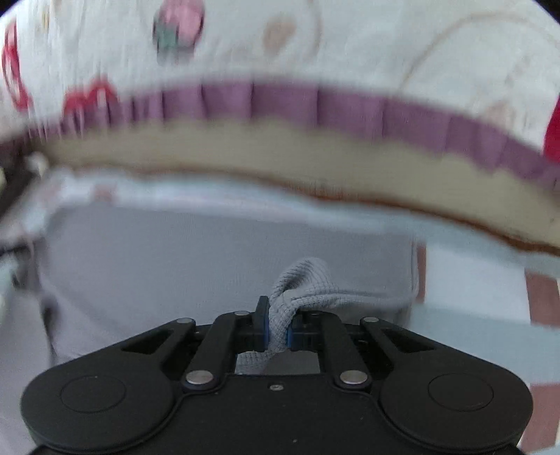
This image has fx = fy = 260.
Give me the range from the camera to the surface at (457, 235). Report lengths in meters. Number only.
0.214

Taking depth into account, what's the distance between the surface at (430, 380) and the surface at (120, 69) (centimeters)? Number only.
37.9

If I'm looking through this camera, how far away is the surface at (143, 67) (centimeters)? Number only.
21.9

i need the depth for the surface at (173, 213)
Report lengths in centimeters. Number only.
28.1

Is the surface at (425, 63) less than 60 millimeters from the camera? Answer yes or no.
no

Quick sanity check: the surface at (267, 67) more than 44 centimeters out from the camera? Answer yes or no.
no

